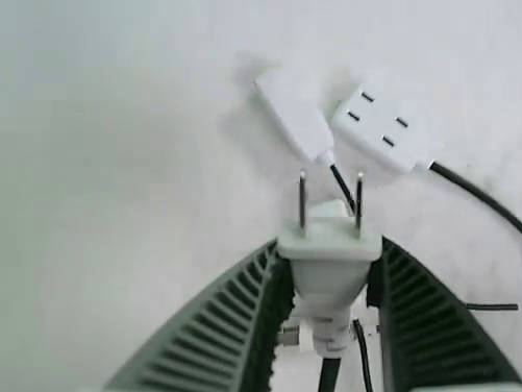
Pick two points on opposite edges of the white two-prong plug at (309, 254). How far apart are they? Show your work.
Physical size ≈ 2.4 cm
Endpoints: (277, 243), (366, 275)
Size in the image = √((366 − 277)² + (275 − 243)²) = 95 px
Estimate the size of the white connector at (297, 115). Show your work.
Physical size ≈ 5.3 cm
Endpoints: (274, 68), (321, 163)
Size in the image = √((321 − 274)² + (163 − 68)²) = 106 px
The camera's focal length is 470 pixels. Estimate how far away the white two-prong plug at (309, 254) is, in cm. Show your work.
Distance = focal length × physical size / size in the image = 470 × 2.4 / 95 = 11.9 cm
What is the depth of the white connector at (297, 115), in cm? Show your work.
Distance = focal length × physical size / size in the image = 470 × 5.3 / 106 = 23.5 cm
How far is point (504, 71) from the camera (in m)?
0.235
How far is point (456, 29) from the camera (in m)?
0.237
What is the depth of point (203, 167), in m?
0.244
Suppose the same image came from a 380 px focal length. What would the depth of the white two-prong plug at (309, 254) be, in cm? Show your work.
Distance = focal length × physical size / size in the image = 380 × 2.4 / 95 = 9.6 cm
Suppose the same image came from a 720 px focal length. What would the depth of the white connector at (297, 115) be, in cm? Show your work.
Distance = focal length × physical size / size in the image = 720 × 5.3 / 106 = 36.0 cm
